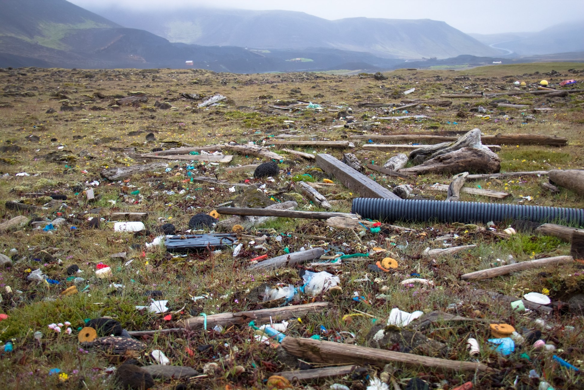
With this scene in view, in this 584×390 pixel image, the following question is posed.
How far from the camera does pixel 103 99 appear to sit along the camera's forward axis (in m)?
19.3

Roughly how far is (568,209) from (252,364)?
4203 mm

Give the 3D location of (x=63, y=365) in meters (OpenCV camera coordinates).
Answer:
(-1.45, 1.08, 2.22)

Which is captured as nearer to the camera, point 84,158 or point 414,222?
point 414,222

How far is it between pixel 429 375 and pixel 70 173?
26.4 feet

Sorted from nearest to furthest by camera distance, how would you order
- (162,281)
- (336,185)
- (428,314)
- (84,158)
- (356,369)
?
(356,369), (428,314), (162,281), (336,185), (84,158)

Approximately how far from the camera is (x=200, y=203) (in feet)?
18.8

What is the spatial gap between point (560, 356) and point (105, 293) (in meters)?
3.42

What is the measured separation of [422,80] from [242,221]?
27.5 m

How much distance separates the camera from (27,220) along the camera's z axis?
200 inches

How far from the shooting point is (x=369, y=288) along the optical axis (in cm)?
299

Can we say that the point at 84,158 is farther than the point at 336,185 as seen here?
Yes

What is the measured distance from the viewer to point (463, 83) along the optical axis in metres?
25.5

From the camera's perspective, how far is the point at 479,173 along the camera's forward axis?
6801 mm

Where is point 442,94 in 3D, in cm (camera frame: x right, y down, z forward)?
(876, -585, 2034)

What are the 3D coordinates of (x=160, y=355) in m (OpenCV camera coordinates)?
(-0.89, 1.09, 2.38)

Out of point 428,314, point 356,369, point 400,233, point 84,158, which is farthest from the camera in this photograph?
point 84,158

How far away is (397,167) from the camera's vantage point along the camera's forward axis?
23.4 ft

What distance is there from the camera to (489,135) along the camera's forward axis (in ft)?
29.0

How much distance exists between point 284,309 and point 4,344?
2.01m

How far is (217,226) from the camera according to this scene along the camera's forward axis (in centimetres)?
472

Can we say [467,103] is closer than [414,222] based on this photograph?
No

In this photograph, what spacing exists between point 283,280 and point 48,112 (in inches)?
653
